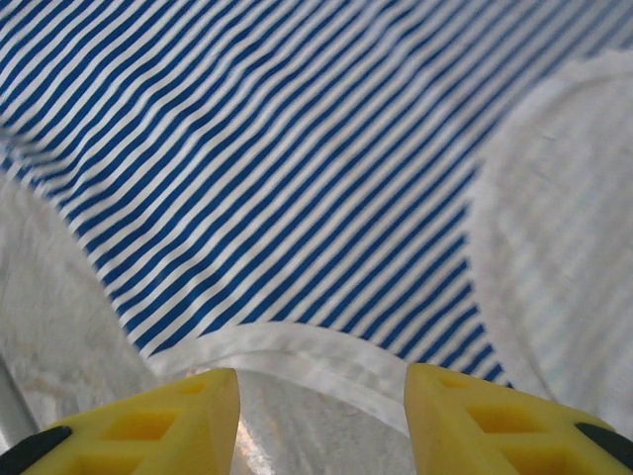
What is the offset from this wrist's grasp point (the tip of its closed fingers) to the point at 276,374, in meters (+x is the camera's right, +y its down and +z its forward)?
(-0.021, 0.031, 0.095)

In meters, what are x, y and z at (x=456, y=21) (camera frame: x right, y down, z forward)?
(0.074, -0.115, 0.203)

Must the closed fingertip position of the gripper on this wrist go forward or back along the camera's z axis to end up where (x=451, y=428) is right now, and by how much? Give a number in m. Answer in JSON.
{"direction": "back", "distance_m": 0.030}

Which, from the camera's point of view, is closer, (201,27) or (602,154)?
(602,154)

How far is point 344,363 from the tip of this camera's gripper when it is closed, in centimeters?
9.8

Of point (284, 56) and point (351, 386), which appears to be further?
point (284, 56)

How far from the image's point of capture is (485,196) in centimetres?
19.2

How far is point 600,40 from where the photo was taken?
0.646ft

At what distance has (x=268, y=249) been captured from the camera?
19.5 cm

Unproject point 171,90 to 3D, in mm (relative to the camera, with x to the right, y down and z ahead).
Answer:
(-80, -80, 209)

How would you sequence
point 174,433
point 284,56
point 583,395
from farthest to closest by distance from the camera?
point 284,56
point 583,395
point 174,433

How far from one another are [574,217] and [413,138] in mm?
87

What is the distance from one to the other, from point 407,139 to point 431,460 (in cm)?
15.7

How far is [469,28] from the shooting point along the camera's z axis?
20.2 cm

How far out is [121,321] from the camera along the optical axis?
0.197 metres

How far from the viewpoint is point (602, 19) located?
198 mm

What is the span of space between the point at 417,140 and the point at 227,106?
4.02 inches

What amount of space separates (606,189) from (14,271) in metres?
0.308

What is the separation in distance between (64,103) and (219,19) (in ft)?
0.323

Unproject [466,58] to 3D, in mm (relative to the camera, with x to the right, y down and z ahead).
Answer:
(78, -94, 201)

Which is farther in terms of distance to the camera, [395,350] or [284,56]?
[284,56]

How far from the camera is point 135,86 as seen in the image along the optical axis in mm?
211

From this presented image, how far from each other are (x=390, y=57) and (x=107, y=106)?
0.157 metres

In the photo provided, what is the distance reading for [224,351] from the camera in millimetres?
191

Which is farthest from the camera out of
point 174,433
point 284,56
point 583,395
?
point 284,56

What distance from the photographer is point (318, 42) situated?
8.17 inches

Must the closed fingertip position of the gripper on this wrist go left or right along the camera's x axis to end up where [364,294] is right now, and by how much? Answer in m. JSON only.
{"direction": "right", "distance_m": 0.022}
